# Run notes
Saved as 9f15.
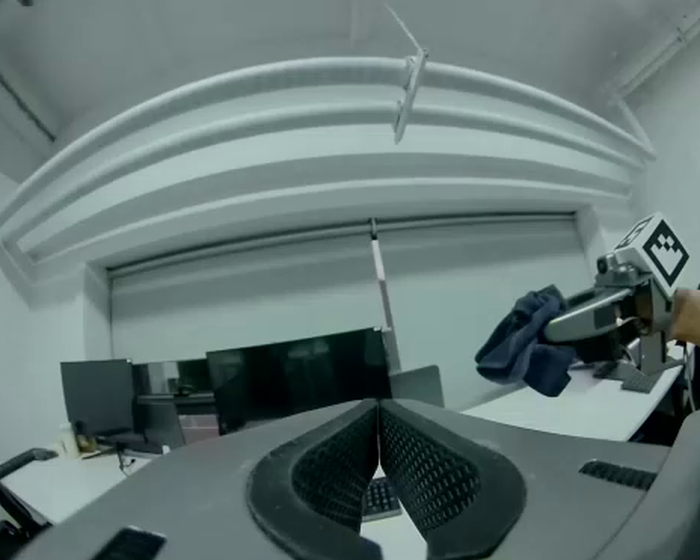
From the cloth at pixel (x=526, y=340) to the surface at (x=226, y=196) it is 134.4 centimeters.
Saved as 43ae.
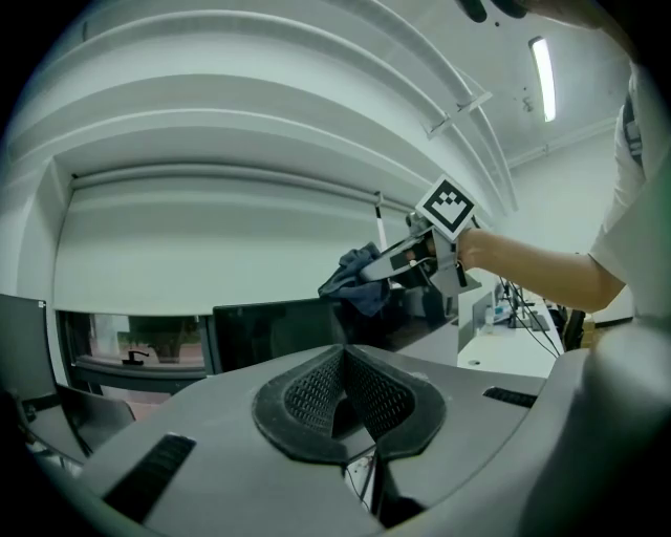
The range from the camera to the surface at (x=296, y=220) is 68.3 centimeters.
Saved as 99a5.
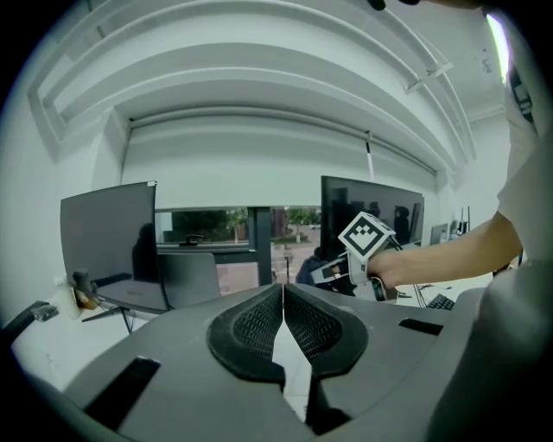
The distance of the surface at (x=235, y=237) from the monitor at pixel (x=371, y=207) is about 71.0 centimeters.
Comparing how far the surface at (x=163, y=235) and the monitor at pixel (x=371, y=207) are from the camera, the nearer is the monitor at pixel (x=371, y=207).
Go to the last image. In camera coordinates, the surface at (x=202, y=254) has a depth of 36.2 centimeters.
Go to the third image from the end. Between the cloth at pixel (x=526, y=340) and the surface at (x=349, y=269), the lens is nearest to the cloth at pixel (x=526, y=340).
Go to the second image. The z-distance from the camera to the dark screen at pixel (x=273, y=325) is 18.4 centimeters.
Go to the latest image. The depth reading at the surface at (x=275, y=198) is 70.3 centimeters.
